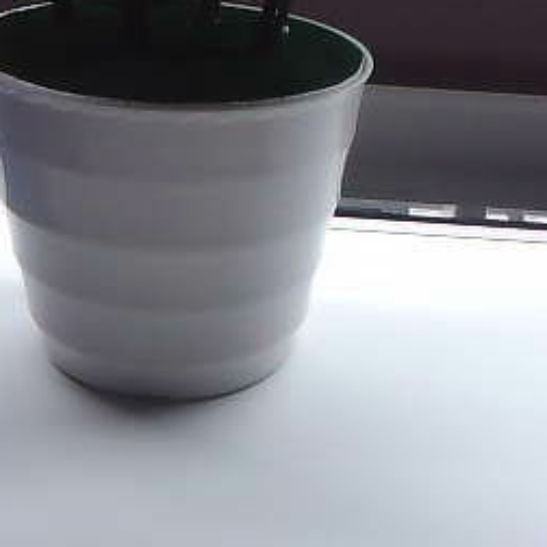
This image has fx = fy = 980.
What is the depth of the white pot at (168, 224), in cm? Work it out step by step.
Real size: about 12.5 cm
Edge pixels: (6, 205), (331, 212)
Size in pixels = sqrt((331 - 6)^2 + (212 - 205)^2) = 325 px
Depth = focal length * real size / size in pixels = 980 * 12.5 / 325 = 37.7 cm
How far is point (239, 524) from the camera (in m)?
0.337
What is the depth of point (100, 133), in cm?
33.1
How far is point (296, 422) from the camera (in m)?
0.392
